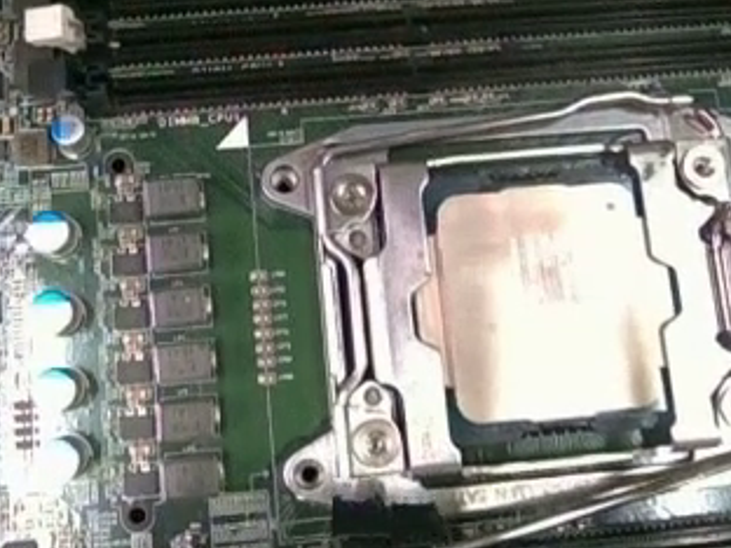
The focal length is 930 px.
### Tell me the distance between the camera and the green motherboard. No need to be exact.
184 mm

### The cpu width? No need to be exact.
46 mm

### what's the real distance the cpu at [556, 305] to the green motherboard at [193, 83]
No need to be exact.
83 mm

